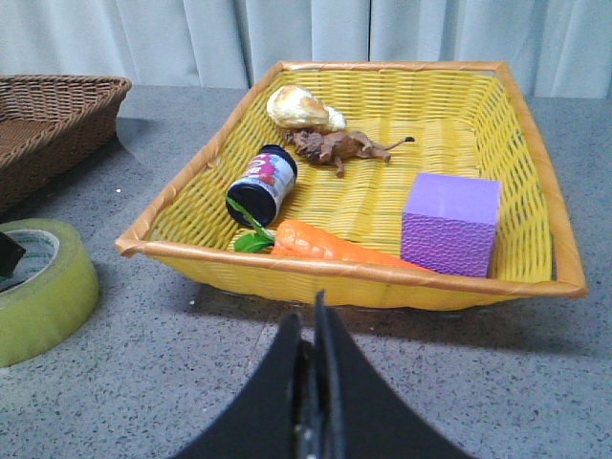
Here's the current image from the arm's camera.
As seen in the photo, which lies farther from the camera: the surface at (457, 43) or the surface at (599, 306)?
the surface at (457, 43)

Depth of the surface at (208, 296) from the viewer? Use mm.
367 millimeters

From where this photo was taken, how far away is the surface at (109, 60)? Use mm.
815 millimeters

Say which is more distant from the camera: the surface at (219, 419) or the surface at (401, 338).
the surface at (401, 338)

